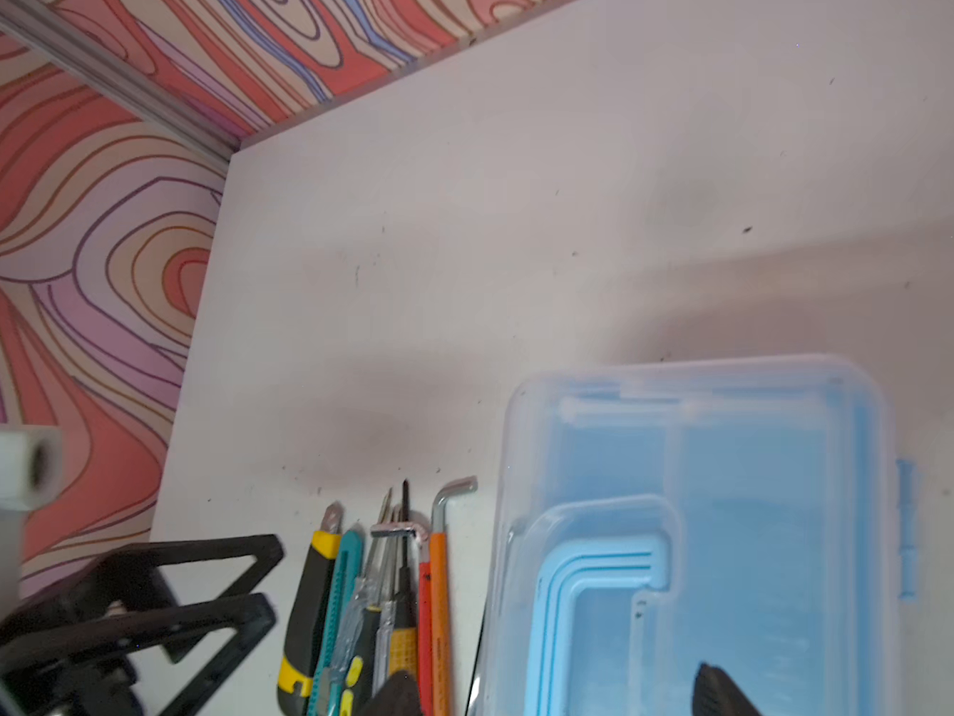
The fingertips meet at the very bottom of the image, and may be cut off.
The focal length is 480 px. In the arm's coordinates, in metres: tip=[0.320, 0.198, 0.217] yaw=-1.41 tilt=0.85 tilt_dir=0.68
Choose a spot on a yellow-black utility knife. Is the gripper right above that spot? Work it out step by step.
Yellow-black utility knife: pixel (316, 580)
Where the gripper would land: (723, 597)
Gap right in the picture ~ -0.333 m
Gap up in the picture ~ 0.003 m
Picture right, in the arm's axes = (cos(yaw), sin(yaw)) = (cos(-1.41), sin(-1.41)) = (0.160, -0.987)
Picture up, in the arm's axes = (-sin(yaw), cos(yaw)) = (0.987, 0.160)
Move = gap right * picture right + gap up * picture up = -0.333 * (0.160, -0.987) + 0.003 * (0.987, 0.160) = (-0.050, 0.329) m
Target = tip + move = (0.320, 0.198) + (-0.050, 0.329) = (0.270, 0.527) m
Distance to move = sqrt((-0.050)**2 + 0.329**2) = 0.333 m
Lined up (within 0.02 m)? 0.333 >= 0.02, so no
